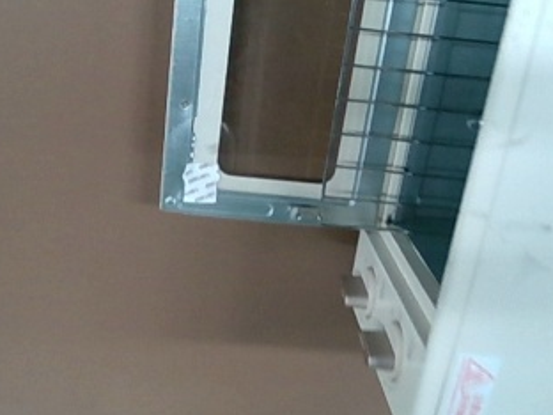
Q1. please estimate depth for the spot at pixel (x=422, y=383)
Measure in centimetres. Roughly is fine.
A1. 38cm

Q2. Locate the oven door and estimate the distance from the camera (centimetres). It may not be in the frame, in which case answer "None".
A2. (x=273, y=18), 50cm

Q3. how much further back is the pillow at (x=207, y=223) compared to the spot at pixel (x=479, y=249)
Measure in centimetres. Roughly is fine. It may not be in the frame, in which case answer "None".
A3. None

